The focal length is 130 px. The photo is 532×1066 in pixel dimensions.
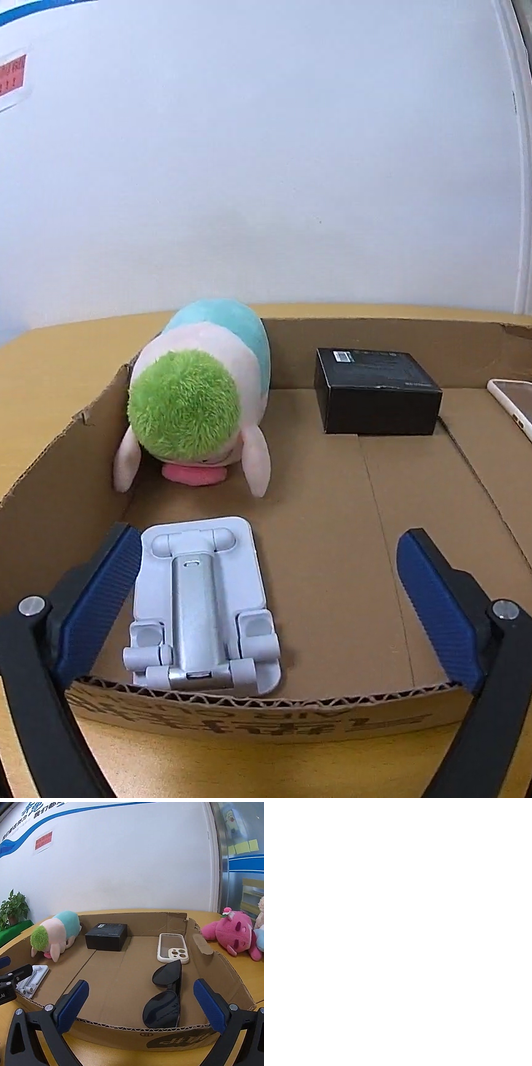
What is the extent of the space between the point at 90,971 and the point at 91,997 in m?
0.076

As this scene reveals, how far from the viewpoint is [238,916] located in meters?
0.247

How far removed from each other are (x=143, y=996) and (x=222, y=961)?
0.136m

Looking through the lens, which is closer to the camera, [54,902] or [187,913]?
[187,913]

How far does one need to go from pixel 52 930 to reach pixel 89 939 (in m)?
0.106

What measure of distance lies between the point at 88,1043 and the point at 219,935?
1.306ft

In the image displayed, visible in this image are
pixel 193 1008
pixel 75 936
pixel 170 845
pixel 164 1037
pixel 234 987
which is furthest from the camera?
pixel 170 845

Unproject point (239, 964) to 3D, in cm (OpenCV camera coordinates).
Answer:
(27.5, 7.2, 23.1)

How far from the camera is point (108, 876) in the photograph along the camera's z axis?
32.36 inches

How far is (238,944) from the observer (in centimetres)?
25.2

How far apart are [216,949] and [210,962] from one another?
0.176m

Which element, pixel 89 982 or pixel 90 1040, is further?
pixel 89 982

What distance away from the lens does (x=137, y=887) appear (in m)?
0.828

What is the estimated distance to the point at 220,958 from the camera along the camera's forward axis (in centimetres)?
15.3

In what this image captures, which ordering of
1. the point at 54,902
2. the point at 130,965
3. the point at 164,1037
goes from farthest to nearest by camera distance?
1. the point at 54,902
2. the point at 130,965
3. the point at 164,1037

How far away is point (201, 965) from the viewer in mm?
216

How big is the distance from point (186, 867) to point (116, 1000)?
875 mm

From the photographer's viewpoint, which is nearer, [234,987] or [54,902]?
[234,987]

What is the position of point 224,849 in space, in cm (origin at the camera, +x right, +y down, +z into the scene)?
(64.7, -63.7, 58.3)

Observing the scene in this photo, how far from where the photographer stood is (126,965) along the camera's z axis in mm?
271

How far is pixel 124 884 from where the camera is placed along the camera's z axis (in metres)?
0.831

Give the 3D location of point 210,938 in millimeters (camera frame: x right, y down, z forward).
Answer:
(256, 9, 358)

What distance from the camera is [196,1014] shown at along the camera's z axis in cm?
14.1
